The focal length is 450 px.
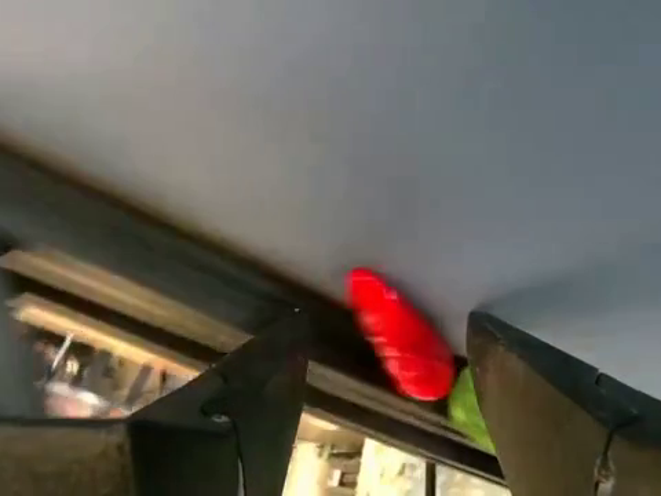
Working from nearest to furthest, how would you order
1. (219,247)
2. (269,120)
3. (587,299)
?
(269,120) < (587,299) < (219,247)

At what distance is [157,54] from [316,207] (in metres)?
0.040

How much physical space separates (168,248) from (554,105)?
3.52 inches

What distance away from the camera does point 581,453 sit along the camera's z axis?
0.062 meters

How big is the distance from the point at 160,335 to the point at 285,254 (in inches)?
1.80

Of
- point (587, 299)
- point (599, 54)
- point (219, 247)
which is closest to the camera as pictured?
point (599, 54)

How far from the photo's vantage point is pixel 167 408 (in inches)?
2.44

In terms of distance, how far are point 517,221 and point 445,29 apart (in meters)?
0.040

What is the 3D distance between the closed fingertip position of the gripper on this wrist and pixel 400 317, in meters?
0.008

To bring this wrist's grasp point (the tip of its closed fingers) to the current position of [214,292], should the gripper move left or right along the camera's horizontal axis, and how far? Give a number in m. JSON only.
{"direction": "left", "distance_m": 0.042}

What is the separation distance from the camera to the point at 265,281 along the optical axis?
0.395ft

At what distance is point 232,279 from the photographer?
118 mm

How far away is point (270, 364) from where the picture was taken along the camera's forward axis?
0.297 feet

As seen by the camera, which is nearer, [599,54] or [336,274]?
[599,54]

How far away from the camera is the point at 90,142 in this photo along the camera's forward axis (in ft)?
0.304

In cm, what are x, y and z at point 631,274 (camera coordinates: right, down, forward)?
(5.9, 0.5, 8.5)

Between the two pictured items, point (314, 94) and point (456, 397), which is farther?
point (456, 397)

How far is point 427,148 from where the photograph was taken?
7.1 cm

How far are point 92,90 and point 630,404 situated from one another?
9.9cm

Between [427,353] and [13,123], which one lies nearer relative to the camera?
[13,123]

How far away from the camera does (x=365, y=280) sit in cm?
10.8

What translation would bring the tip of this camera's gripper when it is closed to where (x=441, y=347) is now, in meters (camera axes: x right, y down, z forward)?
(0.019, 0.007, 0.011)

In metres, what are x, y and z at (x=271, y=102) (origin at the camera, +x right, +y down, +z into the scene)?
(-0.009, -0.023, 0.071)

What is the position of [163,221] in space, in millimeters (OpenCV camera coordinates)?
(-42, -7, 113)

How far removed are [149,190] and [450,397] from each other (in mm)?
99

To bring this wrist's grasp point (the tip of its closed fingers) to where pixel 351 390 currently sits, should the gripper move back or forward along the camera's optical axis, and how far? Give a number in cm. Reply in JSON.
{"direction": "forward", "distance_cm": 2.8}

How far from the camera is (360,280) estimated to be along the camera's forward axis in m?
0.109
